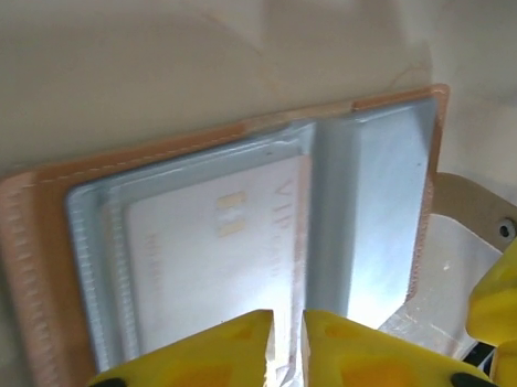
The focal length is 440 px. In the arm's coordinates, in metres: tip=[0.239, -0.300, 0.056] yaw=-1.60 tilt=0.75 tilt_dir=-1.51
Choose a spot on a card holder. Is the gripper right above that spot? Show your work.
Card holder: at (63, 212)
Where the gripper would land: (213, 275)
Offset right in the picture ≈ -0.030 m
Offset up in the picture ≈ 0.028 m
Picture right, in the arm's axes = (cos(yaw), sin(yaw)) = (cos(-1.60), sin(-1.60)) = (-0.029, -1.000)
Picture up, in the arm's axes = (-sin(yaw), cos(yaw)) = (1.000, -0.029)
Move = offset right × picture right + offset up × picture up = -0.030 × (-0.029, -1.000) + 0.028 × (1.000, -0.029) = (0.029, 0.029) m
New position = tip + move = (0.239, -0.300) + (0.029, 0.029) = (0.268, -0.271) m
Length of the move = √(0.029² + 0.029²) = 0.041 m
Lined up (within 0.02 m)? 0.041 ≥ 0.02, so no
